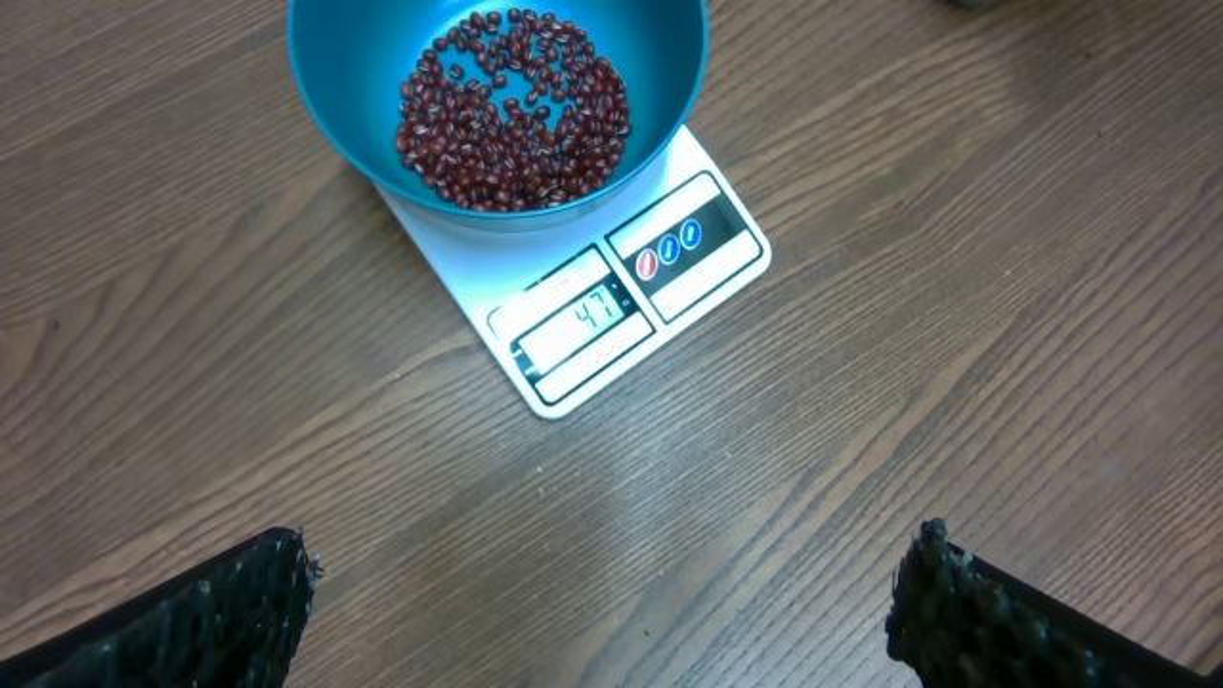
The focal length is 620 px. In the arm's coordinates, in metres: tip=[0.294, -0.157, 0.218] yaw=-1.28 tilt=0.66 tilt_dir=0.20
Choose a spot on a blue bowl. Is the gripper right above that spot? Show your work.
Blue bowl: pixel (344, 77)
Spot straight below the gripper: (581, 500)
Error right in the picture ≈ -0.107 m
Error up in the picture ≈ 0.181 m
Picture right, in the arm's axes = (cos(yaw), sin(yaw)) = (cos(-1.28), sin(-1.28)) = (0.287, -0.958)
Picture up, in the arm's axes = (-sin(yaw), cos(yaw)) = (0.958, 0.287)
Move = error right × picture right + error up × picture up = -0.107 × (0.287, -0.958) + 0.181 × (0.958, 0.287) = (0.143, 0.154) m
Target = tip + move = (0.294, -0.157) + (0.143, 0.154) = (0.437, -0.003) m
Length of the move = √(0.143² + 0.154²) = 0.210 m
Lined up (within 0.02 m)? 0.210 ≥ 0.02, so no
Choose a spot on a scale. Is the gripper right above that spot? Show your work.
Scale: pixel (641, 287)
Spot straight below the gripper: (581, 500)
Error right in the picture ≈ 0.029 m
Error up in the picture ≈ 0.107 m
Picture right, in the arm's axes = (cos(yaw), sin(yaw)) = (cos(-1.28), sin(-1.28)) = (0.287, -0.958)
Picture up, in the arm's axes = (-sin(yaw), cos(yaw)) = (0.958, 0.287)
Move = error right × picture right + error up × picture up = 0.029 × (0.287, -0.958) + 0.107 × (0.958, 0.287) = (0.111, 0.003) m
Target = tip + move = (0.294, -0.157) + (0.111, 0.003) = (0.405, -0.154) m
Length of the move = √(0.111² + 0.003²) = 0.111 m
Lined up (within 0.02 m)? 0.111 ≥ 0.02, so no
